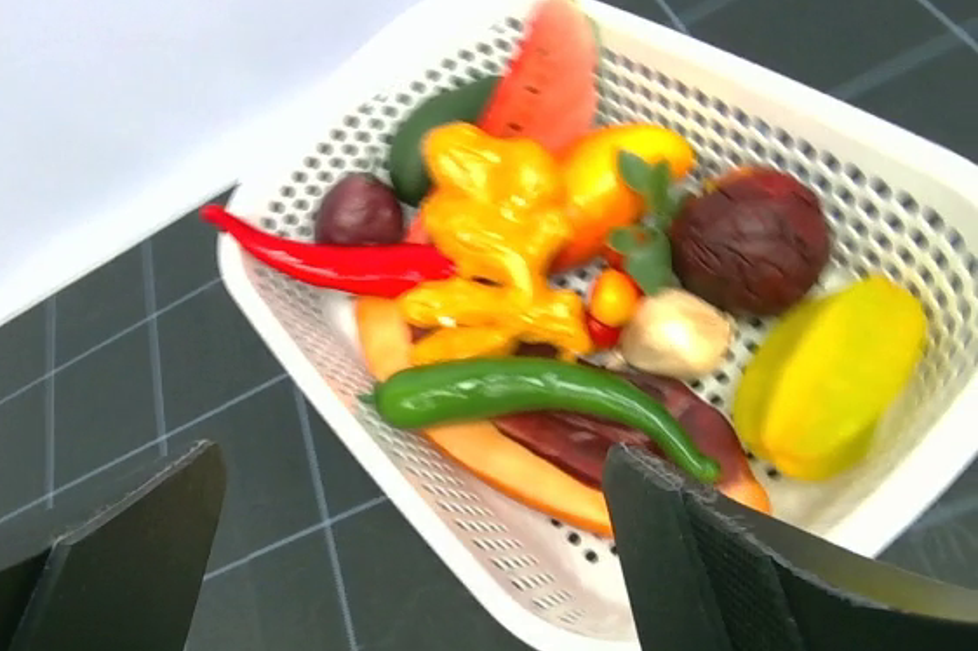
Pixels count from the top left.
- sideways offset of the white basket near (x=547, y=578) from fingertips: 5.8 cm to the right
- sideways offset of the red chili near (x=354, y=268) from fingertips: 3.6 cm to the left
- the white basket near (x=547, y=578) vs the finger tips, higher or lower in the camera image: lower
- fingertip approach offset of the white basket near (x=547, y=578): 4.8 cm
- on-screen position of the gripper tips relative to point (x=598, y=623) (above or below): above
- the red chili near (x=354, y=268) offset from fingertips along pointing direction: 20.5 cm
